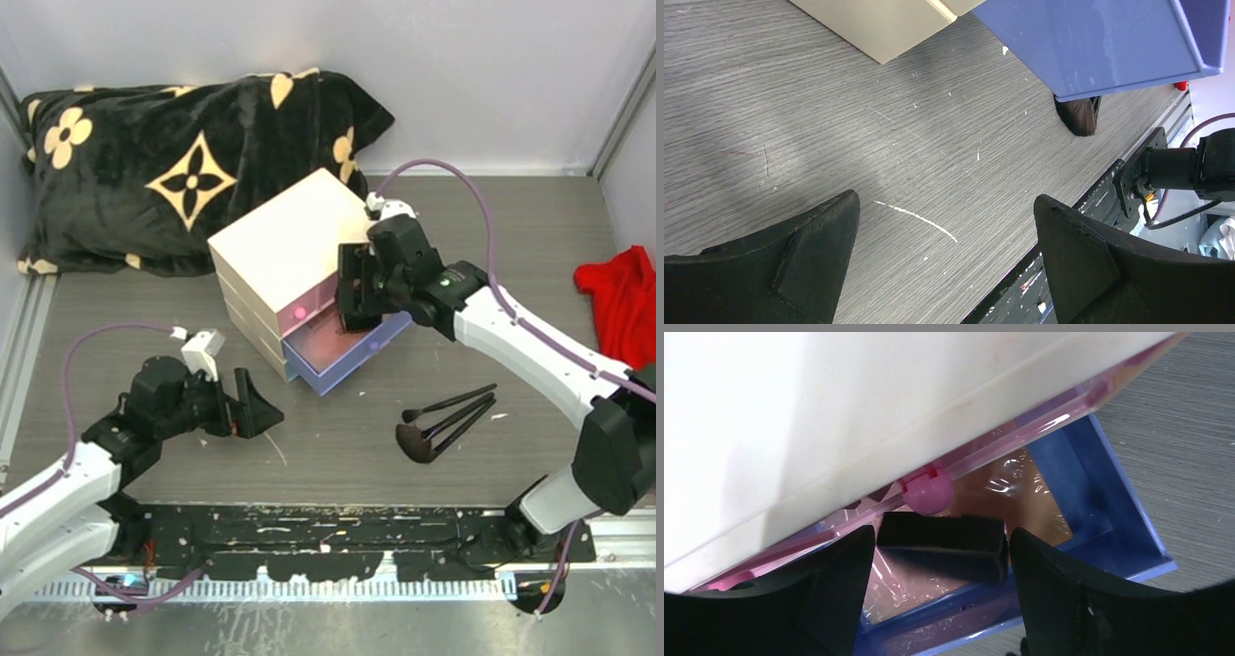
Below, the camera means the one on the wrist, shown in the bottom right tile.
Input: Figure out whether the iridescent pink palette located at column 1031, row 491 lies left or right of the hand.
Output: right
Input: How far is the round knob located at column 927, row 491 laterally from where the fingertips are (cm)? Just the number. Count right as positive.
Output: -0.4
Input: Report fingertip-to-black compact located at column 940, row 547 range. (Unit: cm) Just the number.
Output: 1.8
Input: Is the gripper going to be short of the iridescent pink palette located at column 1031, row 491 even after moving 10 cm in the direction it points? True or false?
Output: false
